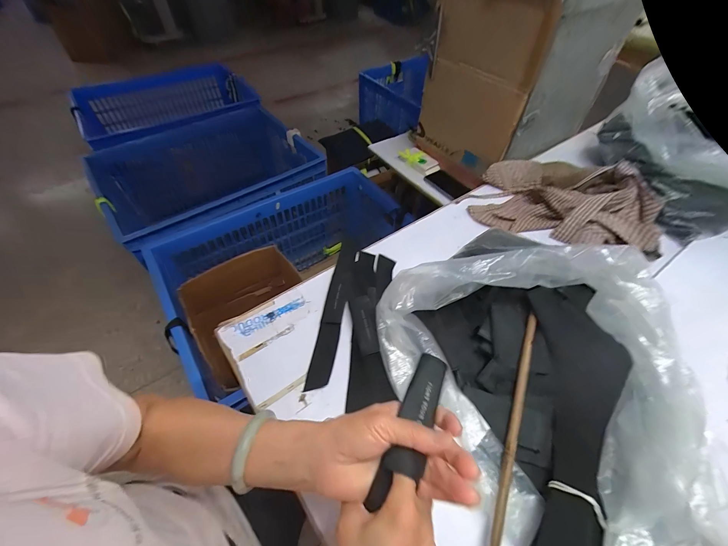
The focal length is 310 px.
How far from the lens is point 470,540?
0.35m

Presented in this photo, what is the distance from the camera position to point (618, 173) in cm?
62.4

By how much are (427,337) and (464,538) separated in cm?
23.3

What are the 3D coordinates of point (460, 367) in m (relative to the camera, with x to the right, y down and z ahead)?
(0.143, 0.141, 0.454)

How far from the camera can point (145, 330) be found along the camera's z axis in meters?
1.36

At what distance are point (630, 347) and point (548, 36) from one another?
0.57m

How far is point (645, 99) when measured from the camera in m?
0.69

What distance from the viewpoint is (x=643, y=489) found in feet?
1.02

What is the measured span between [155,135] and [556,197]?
1.50m

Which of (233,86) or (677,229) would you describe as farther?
(233,86)

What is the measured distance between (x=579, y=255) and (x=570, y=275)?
3.1 cm

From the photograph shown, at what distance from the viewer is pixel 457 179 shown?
0.91m

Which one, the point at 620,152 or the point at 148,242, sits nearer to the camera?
the point at 620,152

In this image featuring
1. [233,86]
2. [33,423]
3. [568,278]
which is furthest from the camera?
[233,86]

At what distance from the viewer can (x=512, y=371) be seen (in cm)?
44.1

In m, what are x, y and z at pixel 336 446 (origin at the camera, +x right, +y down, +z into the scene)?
(-0.023, 0.141, 0.248)

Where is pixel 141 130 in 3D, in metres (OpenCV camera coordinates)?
(-0.932, -0.599, 1.285)

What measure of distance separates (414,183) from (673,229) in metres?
0.59

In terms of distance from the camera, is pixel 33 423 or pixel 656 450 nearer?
pixel 33 423

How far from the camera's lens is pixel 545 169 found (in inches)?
28.04

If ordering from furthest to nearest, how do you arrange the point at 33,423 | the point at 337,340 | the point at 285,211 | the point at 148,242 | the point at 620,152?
the point at 285,211 > the point at 148,242 > the point at 620,152 > the point at 337,340 > the point at 33,423

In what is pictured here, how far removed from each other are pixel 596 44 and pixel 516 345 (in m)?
0.70

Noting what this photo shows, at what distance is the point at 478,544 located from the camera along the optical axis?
1.145ft
